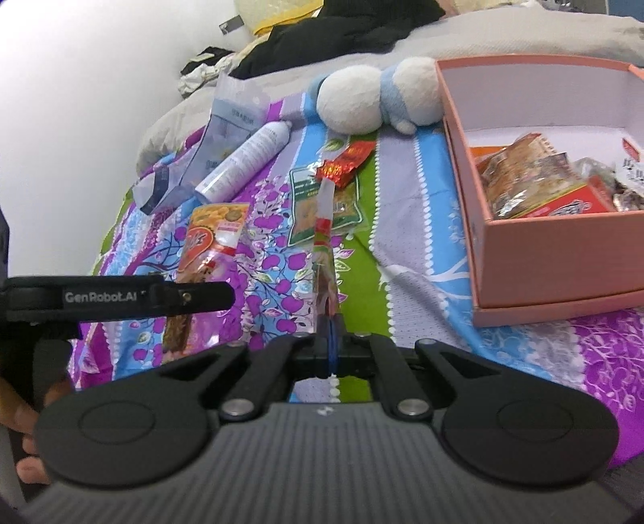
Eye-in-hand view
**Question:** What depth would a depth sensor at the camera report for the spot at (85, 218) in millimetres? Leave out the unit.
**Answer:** 965

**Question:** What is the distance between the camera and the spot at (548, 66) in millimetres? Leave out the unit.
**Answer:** 264

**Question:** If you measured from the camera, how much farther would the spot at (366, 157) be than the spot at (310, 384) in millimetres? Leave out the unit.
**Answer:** 176

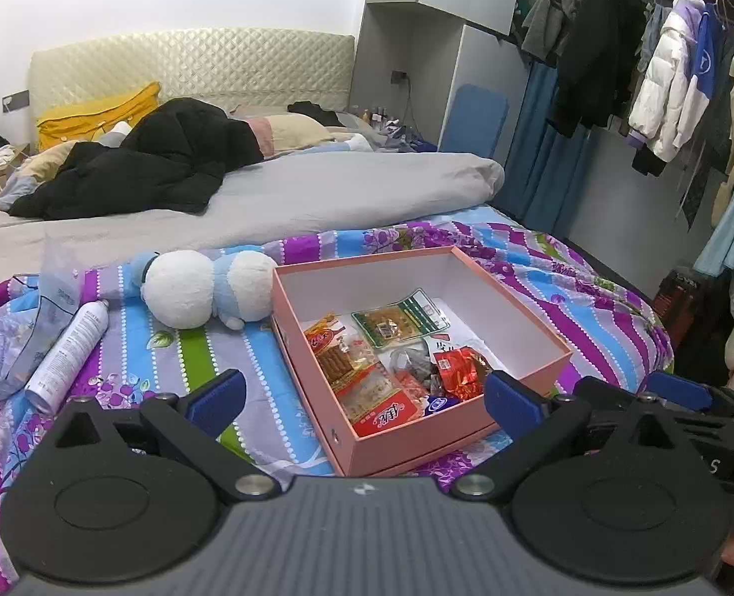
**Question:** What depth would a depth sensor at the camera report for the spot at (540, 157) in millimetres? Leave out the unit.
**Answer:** 2259

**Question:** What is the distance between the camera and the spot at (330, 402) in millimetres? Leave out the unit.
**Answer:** 380

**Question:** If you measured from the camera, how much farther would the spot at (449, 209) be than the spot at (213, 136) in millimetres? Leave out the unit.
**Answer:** 209

